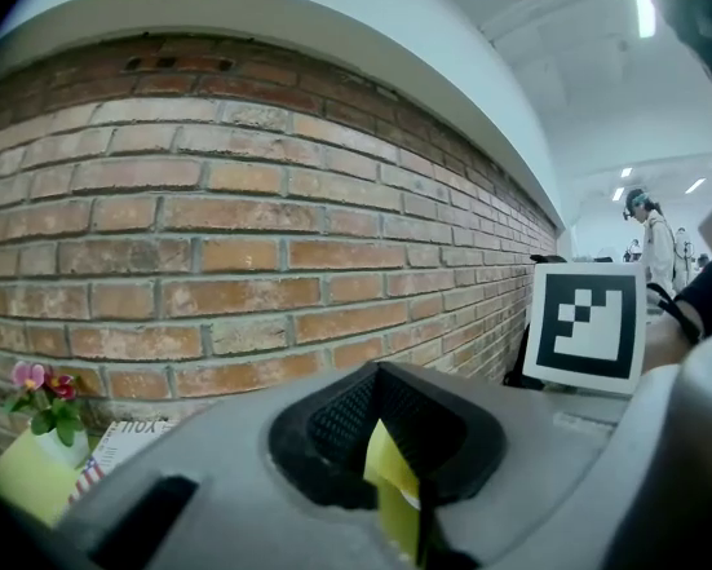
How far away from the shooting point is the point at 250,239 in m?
0.260

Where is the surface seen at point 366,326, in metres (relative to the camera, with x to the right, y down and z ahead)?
(0.019, 0.077, 0.361)

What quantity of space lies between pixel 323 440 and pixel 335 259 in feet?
0.915

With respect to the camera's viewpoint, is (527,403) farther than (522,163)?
No

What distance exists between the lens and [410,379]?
8.7 cm

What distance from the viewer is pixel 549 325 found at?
78mm

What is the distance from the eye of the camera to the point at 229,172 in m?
0.236

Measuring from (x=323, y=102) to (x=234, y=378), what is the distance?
505mm

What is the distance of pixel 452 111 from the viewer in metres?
0.374

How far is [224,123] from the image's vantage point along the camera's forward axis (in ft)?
0.715

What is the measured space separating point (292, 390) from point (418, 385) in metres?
0.055

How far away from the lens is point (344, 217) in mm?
329

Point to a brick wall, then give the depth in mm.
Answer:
[239,239], 254 mm

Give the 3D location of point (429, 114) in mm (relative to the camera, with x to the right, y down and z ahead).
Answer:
(211, -505, 431)

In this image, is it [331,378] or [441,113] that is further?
[441,113]

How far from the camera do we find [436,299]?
0.455m

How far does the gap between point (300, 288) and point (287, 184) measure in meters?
0.167

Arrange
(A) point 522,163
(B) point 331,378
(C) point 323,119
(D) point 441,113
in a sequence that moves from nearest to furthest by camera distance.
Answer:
(B) point 331,378
(C) point 323,119
(D) point 441,113
(A) point 522,163
